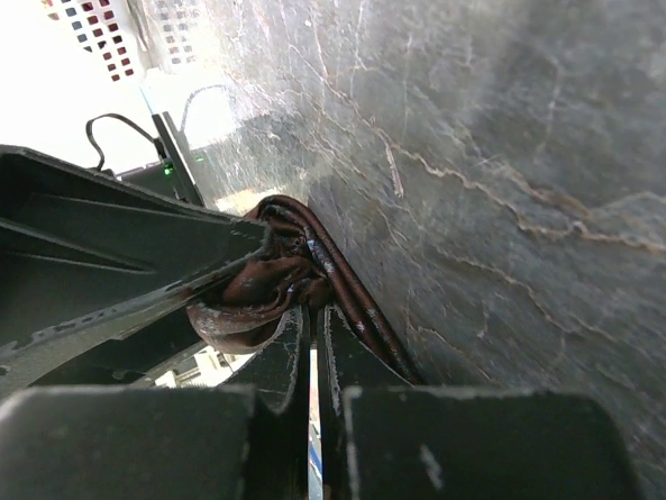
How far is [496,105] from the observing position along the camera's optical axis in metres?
0.06

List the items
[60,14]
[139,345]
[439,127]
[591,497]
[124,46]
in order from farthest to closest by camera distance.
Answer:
[124,46], [60,14], [139,345], [439,127], [591,497]

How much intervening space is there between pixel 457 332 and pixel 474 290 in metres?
0.01

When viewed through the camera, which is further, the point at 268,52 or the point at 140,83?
the point at 140,83

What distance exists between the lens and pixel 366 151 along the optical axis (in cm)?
9.6

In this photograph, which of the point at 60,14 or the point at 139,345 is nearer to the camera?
the point at 139,345

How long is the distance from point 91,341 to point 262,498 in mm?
89

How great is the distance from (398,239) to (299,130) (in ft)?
0.16

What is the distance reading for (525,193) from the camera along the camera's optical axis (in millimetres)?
61

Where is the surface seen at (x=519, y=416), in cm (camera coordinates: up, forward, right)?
(-1.3, 3.3, 1.4)

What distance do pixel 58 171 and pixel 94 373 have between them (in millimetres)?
65

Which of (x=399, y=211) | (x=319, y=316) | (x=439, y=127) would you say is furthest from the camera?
(x=319, y=316)

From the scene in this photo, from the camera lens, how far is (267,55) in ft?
0.42

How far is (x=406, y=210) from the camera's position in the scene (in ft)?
0.30

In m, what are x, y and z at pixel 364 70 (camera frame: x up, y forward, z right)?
(0.035, 0.084, 0.006)

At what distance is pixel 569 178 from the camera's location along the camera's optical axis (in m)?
0.05

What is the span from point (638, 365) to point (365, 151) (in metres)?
0.06

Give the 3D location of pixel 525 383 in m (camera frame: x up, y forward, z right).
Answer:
(-0.023, 0.077, 0.033)

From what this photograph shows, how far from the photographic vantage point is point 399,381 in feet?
0.26

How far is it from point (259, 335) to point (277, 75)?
0.256 ft

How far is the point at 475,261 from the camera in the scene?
77 mm

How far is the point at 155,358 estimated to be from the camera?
5.71 inches

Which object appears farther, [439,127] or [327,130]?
[327,130]
